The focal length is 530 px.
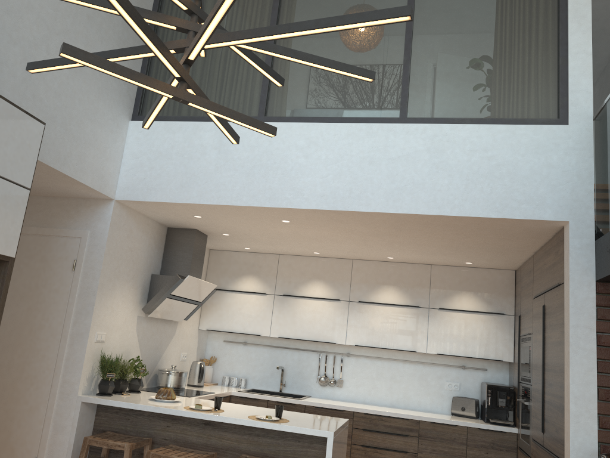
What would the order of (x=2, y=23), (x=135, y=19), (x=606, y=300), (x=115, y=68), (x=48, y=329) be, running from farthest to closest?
1. (x=48, y=329)
2. (x=606, y=300)
3. (x=2, y=23)
4. (x=115, y=68)
5. (x=135, y=19)

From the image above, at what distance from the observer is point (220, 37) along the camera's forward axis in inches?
54.2

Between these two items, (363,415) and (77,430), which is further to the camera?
(363,415)

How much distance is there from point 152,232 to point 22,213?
6.80ft

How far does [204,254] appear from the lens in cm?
540

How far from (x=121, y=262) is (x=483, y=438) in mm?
3703

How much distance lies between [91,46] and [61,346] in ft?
7.58

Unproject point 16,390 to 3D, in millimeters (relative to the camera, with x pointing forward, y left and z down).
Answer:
(4133, 2258, 1261)

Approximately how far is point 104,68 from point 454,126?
122 inches

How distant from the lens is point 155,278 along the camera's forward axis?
499 centimetres

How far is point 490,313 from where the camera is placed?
5.51 metres

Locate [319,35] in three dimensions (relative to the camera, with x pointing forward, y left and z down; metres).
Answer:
(4.37, -0.12, -1.60)

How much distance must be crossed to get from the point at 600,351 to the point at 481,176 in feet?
4.51

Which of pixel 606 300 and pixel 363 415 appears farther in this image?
pixel 363 415

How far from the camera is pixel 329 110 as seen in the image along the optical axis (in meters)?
4.19

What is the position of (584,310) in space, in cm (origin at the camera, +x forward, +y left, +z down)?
(343, -181, 53)

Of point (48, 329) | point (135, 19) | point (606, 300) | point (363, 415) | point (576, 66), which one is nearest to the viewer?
point (135, 19)

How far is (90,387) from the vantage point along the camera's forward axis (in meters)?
4.17

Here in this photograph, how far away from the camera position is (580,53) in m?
3.83

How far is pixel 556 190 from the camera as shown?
3.64m

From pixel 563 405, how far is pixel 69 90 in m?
3.99

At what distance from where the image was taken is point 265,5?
4543 millimetres

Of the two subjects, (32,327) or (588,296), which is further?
(32,327)
